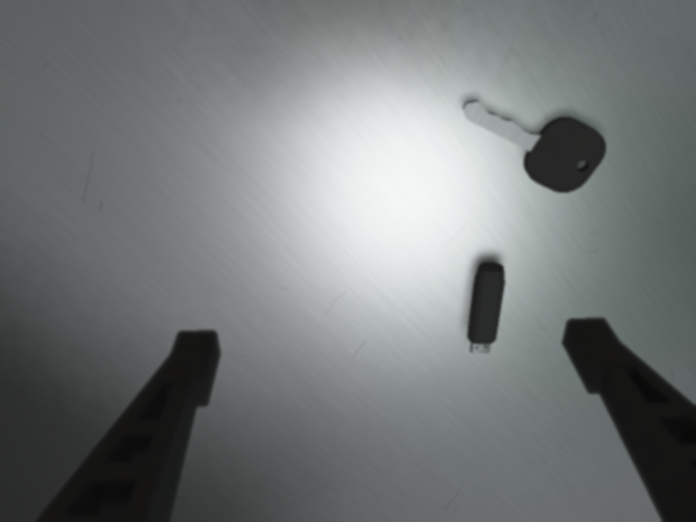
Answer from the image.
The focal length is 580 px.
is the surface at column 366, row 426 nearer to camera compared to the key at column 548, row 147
nope
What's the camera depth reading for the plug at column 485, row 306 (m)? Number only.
0.217
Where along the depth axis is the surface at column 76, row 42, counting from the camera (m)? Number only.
0.174
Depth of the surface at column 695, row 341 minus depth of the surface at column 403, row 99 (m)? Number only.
0.055
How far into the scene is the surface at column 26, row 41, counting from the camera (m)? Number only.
0.174
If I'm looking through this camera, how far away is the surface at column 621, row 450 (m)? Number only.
0.274
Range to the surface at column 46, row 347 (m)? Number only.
0.236
